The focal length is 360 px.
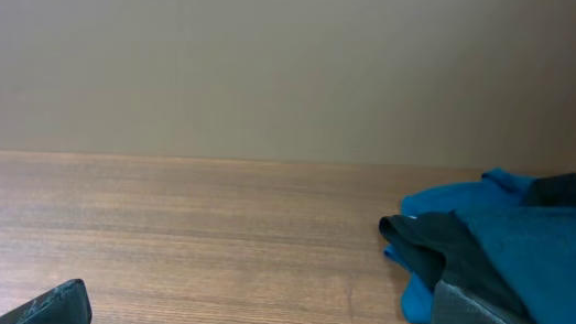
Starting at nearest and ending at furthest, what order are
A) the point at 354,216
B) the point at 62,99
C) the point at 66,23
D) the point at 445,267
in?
1. the point at 445,267
2. the point at 354,216
3. the point at 66,23
4. the point at 62,99

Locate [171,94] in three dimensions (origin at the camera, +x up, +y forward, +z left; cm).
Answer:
(11.1, 57.8, 19.2)

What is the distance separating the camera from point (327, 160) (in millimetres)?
627

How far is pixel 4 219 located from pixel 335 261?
1.355 ft

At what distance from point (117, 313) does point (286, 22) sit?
433mm

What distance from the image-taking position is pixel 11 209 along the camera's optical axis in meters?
0.45

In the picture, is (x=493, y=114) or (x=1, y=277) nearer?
(x=1, y=277)

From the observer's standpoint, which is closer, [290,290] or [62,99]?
[290,290]

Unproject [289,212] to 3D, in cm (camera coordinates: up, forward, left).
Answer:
(-6.8, 48.2, -0.1)

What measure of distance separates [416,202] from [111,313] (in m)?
0.40

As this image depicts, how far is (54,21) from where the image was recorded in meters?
0.53

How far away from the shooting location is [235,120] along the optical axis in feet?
1.96

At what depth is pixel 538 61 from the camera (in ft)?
1.81

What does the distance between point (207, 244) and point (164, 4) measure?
356 mm

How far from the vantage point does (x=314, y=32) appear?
0.54m

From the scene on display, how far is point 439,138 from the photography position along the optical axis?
608mm

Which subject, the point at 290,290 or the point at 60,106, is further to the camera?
the point at 60,106

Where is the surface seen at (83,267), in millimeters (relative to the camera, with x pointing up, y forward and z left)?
(-111, 361, 216)

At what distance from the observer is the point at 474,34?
53.6cm

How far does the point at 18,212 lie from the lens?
1.460 ft

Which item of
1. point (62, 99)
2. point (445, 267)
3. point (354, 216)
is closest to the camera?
point (445, 267)

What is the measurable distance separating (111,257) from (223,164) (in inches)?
10.30

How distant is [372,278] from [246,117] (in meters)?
0.33
